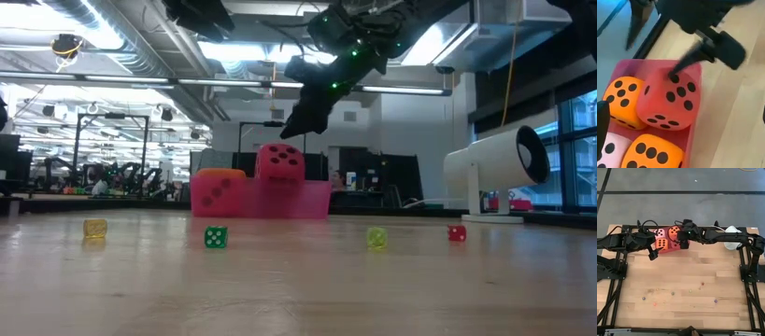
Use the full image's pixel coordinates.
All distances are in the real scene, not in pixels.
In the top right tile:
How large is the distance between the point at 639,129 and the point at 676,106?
104mm

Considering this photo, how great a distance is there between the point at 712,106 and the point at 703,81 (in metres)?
0.06

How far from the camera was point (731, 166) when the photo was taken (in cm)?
36.4

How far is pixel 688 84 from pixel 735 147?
139 mm

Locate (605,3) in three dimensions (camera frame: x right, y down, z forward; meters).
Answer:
(-0.890, -0.957, 2.390)

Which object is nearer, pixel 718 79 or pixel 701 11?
pixel 701 11

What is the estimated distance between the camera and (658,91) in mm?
331

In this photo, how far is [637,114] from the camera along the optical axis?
0.36 m

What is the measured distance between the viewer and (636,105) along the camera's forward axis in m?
0.36

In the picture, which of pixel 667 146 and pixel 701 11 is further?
pixel 667 146

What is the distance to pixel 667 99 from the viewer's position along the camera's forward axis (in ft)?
1.09

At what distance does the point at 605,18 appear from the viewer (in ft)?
7.25

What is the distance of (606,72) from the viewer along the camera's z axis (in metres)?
1.78

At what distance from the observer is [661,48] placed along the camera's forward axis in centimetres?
54.5

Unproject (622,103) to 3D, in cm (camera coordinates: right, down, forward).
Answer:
(-10.5, 3.5, 37.5)

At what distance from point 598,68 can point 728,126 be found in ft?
5.42

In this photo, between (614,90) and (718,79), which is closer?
(614,90)
